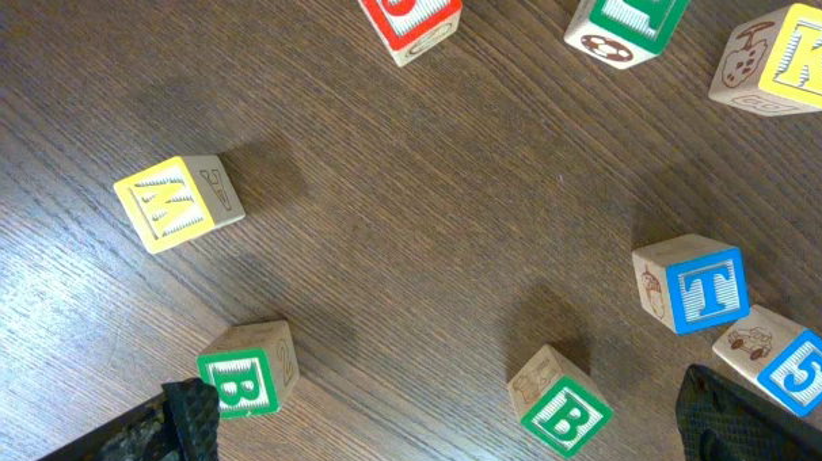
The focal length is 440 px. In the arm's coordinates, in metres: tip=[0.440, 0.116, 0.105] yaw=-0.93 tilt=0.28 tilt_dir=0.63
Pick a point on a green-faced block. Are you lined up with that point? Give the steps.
Green-faced block: pixel (564, 412)
Spot straight below the gripper: (431, 274)
Gap right in the picture ≈ 0.057 m
Gap up in the picture ≈ -0.052 m
Picture right, in the arm's axes = (cos(yaw), sin(yaw)) = (cos(-0.93), sin(-0.93)) = (0.598, -0.802)
Picture up, in the arm's axes = (-sin(yaw), cos(yaw)) = (0.802, 0.598)
Move = gap right × picture right + gap up × picture up = 0.057 × (0.598, -0.802) + (-0.052) × (0.802, 0.598) = (-0.008, -0.077) m
Goal = tip + move = (0.440, 0.116) + (-0.008, -0.077) = (0.432, 0.039) m
Length of the move = √((-0.008)² + (-0.077)²) = 0.077 m
Lined up (within 0.02 m)? 0.077 ≥ 0.02, so no
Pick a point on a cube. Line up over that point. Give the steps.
Cube: pixel (179, 198)
Spot straight below the gripper: (431, 274)
Gap right in the picture ≈ -0.097 m
Gap up in the picture ≈ 0.037 m
Picture right, in the arm's axes = (cos(yaw), sin(yaw)) = (cos(-0.93), sin(-0.93)) = (0.598, -0.802)
Picture up, in the arm's axes = (-sin(yaw), cos(yaw)) = (0.802, 0.598)
Move = gap right × picture right + gap up × picture up = -0.097 × (0.598, -0.802) + 0.037 × (0.802, 0.598) = (-0.028, 0.100) m
Goal = tip + move = (0.440, 0.116) + (-0.028, 0.100) = (0.412, 0.216) m
Length of the move = √((-0.028)² + 0.100²) = 0.104 m
Lined up before moving (within 0.02 m)? 0.104 ≥ 0.02, so no
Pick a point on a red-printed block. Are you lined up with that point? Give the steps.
Red-printed block: pixel (414, 22)
Spot straight below the gripper: (431, 274)
Gap right in the picture ≈ -0.008 m
Gap up in the picture ≈ 0.100 m
Picture right, in the arm's axes = (cos(yaw), sin(yaw)) = (cos(-0.93), sin(-0.93)) = (0.598, -0.802)
Picture up, in the arm's axes = (-sin(yaw), cos(yaw)) = (0.802, 0.598)
Move = gap right × picture right + gap up × picture up = -0.008 × (0.598, -0.802) + 0.100 × (0.802, 0.598) = (0.075, 0.066) m
Goal = tip + move = (0.440, 0.116) + (0.075, 0.066) = (0.515, 0.182) m
Length of the move = √(0.075² + 0.066²) = 0.100 m
Lined up (within 0.02 m)? 0.100 ≥ 0.02, so no
